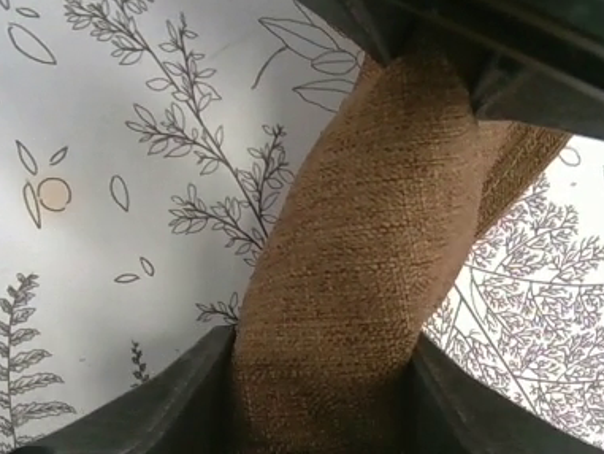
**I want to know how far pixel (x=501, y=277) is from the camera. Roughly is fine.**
169 mm.

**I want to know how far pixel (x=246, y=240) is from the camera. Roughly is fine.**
152 mm.

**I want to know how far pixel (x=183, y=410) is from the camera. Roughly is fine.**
94 mm.

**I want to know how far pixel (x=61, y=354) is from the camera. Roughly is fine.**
145 mm.

